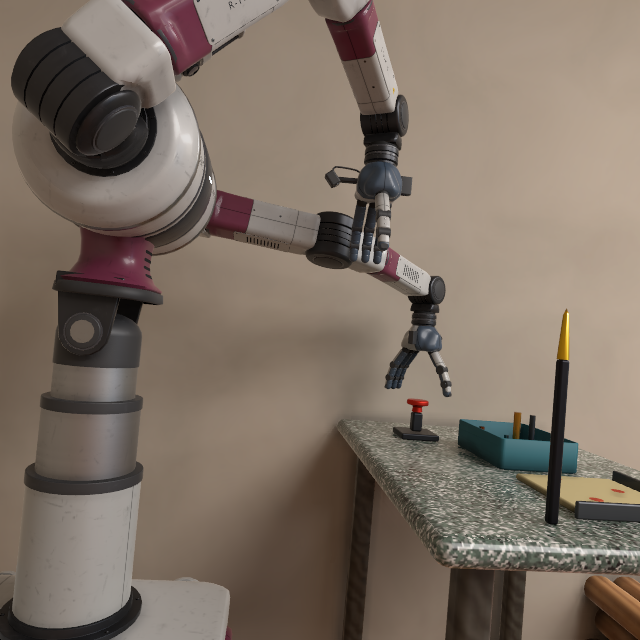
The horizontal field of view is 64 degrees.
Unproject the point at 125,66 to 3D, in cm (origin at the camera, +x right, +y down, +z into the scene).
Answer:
(-19.7, -25.7, 52.2)

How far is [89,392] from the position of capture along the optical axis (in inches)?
28.61

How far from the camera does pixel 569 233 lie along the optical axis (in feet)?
4.954

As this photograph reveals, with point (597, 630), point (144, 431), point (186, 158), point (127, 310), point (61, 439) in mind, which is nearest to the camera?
point (186, 158)

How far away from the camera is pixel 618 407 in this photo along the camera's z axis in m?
1.515

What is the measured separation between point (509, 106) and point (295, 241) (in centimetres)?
90.4

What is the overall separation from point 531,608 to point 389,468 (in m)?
0.927

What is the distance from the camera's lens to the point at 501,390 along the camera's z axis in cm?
147.8

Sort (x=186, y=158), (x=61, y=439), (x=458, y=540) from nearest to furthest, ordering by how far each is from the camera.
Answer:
(x=458, y=540)
(x=186, y=158)
(x=61, y=439)

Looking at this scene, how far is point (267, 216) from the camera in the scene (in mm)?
1008

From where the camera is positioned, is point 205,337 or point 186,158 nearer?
point 186,158

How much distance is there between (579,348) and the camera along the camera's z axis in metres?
1.506

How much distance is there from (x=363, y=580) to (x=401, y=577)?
14.6cm

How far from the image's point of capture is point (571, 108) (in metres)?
1.519

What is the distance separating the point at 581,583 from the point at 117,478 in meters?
1.396

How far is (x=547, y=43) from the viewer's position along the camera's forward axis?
4.972 feet

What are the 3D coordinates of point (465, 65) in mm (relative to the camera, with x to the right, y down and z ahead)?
(420, -734, 1487)

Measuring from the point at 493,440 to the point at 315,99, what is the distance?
3.333 feet

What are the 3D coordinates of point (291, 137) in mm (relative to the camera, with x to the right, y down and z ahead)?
(-79, -506, 1428)

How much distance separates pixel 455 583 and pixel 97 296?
61.6 centimetres

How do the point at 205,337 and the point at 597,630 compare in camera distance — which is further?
the point at 597,630

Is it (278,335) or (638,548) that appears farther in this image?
(278,335)

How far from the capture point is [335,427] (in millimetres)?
1424
